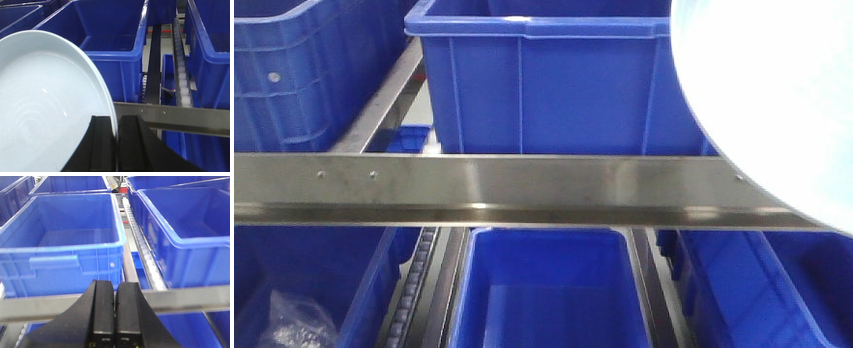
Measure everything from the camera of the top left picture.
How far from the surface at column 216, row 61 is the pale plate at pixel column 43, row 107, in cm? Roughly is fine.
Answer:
About 32 centimeters, straight-line.
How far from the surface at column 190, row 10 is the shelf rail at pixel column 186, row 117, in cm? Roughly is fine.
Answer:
About 32 centimeters, straight-line.
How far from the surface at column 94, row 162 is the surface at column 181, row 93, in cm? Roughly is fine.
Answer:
About 49 centimeters, straight-line.
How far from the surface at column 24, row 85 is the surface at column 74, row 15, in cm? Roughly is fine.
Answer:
About 70 centimeters, straight-line.
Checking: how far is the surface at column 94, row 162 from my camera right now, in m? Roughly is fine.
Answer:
Its depth is about 0.08 meters.
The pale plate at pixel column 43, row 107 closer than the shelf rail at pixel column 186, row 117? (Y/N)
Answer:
Y
